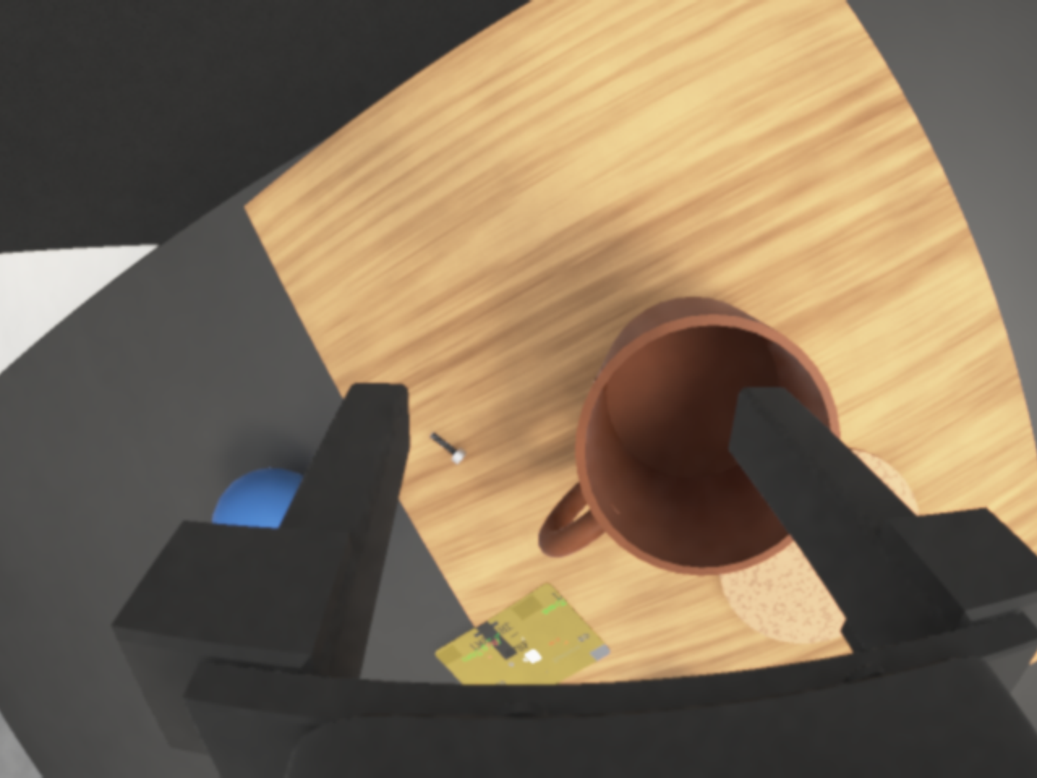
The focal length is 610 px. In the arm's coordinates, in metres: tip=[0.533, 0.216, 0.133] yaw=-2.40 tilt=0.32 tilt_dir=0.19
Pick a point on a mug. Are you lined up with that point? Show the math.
Mug: at (681, 441)
Going straight down, the gripper lands at: (617, 335)
Offset right in the image ≈ 0.032 m
Offset up in the image ≈ -0.045 m
Image right, in the arm's axes = (cos(yaw), sin(yaw)) = (cos(-2.40), sin(-2.40)) = (-0.737, -0.675)
Image up, in the arm's axes = (-sin(yaw), cos(yaw)) = (0.675, -0.737)
Move = offset right * image right + offset up * image up = 0.032 * (-0.737, -0.675) + (-0.045) * (0.675, -0.737) = (-0.054, 0.012) m
New position = tip + move = (0.533, 0.216) + (-0.054, 0.012) = (0.479, 0.228) m
Length of the move = sqrt((-0.054)^2 + 0.012^2) = 0.055 m
Lined up (within 0.02 m)? 0.055 >= 0.02, so no
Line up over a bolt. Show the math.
Bolt: at (449, 448)
Going straight down, the gripper lands at: (617, 335)
Offset right in the image ≈ -0.075 m
Offset up in the image ≈ -0.056 m
Image right, in the arm's axes = (cos(yaw), sin(yaw)) = (cos(-2.40), sin(-2.40)) = (-0.737, -0.675)
Image up, in the arm's axes = (-sin(yaw), cos(yaw)) = (0.675, -0.737)
Move = offset right * image right + offset up * image up = -0.075 * (-0.737, -0.675) + (-0.056) * (0.675, -0.737) = (0.017, 0.092) m
New position = tip + move = (0.533, 0.216) + (0.017, 0.092) = (0.550, 0.308) m
Length of the move = sqrt(0.017^2 + 0.092^2) = 0.094 m
Lined up before moving (within 0.02 m)? 0.094 >= 0.02, so no
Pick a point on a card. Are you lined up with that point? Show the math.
Card: at (525, 644)
Going straight down, the gripper lands at: (617, 335)
Offset right in the image ≈ -0.034 m
Offset up in the image ≈ -0.166 m
Image right, in the arm's axes = (cos(yaw), sin(yaw)) = (cos(-2.40), sin(-2.40)) = (-0.737, -0.675)
Image up, in the arm's axes = (-sin(yaw), cos(yaw)) = (0.675, -0.737)
Move = offset right * image right + offset up * image up = -0.034 * (-0.737, -0.675) + (-0.166) * (0.675, -0.737) = (-0.087, 0.145) m
New position = tip + move = (0.533, 0.216) + (-0.087, 0.145) = (0.446, 0.361) m
Length of the move = sqrt((-0.087)^2 + 0.145^2) = 0.169 m
Lined up (within 0.02 m)? 0.169 >= 0.02, so no
